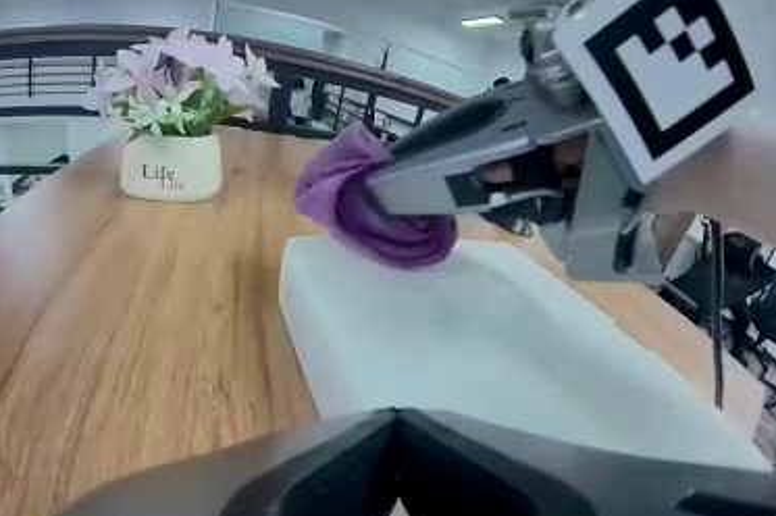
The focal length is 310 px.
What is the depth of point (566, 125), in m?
0.11
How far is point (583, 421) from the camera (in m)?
0.13
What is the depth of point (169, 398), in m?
0.15
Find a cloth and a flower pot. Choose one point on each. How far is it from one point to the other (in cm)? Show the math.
Cloth: at (327, 194), depth ≈ 18.2 cm
Flower pot: at (161, 167), depth ≈ 30.8 cm
Gap across the image ≈ 23.7 cm
Depth gap = 30.8 - 18.2 = 12.6 cm
Distance = √(gap across the image² + depth gap²) = √(23.7² + 12.6²) = 26.8 cm
